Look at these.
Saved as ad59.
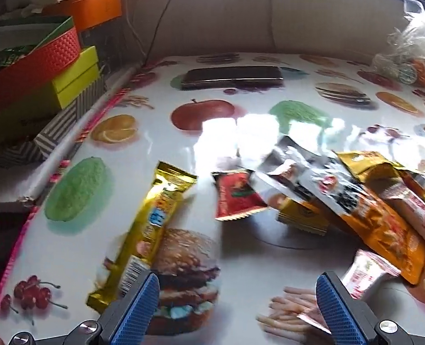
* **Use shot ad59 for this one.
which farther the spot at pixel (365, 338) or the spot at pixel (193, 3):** spot at pixel (193, 3)
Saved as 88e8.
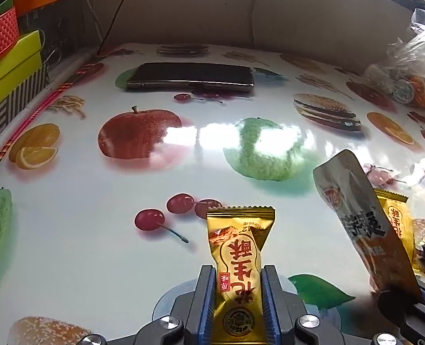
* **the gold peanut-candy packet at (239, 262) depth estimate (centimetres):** 11
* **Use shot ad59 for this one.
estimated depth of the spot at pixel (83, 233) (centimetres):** 20
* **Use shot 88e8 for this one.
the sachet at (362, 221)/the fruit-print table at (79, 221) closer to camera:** sachet
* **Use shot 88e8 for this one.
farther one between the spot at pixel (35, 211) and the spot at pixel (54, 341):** spot at pixel (35, 211)
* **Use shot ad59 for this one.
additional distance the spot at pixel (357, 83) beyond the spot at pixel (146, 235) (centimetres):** 23
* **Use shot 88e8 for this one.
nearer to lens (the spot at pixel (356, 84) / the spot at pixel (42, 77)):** spot at pixel (42, 77)
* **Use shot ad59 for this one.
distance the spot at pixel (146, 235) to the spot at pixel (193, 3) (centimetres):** 55
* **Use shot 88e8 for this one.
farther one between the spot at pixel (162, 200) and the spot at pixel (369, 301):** spot at pixel (162, 200)
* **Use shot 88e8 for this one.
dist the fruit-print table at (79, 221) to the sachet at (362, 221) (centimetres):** 18
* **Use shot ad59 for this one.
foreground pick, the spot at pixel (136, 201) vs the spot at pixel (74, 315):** spot at pixel (74, 315)
